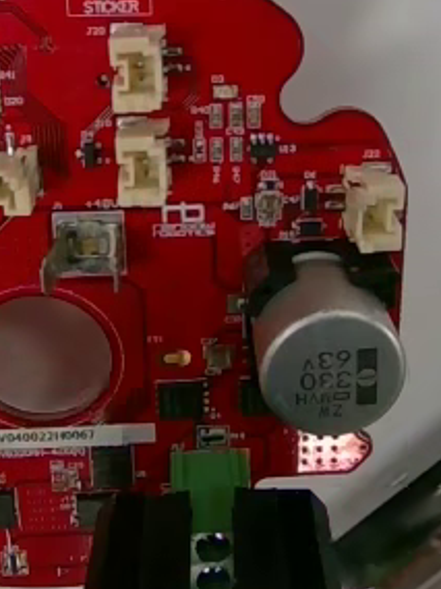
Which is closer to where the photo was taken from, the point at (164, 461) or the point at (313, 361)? The point at (313, 361), by the look of it.
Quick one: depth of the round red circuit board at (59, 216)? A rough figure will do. About 10 centimeters.
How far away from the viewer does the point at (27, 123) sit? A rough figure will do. 10 centimeters.
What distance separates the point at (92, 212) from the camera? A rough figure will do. 10 centimeters, roughly.
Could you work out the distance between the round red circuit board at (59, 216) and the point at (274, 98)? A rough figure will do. It comes to 3 centimeters.
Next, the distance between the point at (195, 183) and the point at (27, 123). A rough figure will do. Roughly 2 centimeters in a straight line.
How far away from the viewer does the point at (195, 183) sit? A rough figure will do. Roughly 10 centimeters.
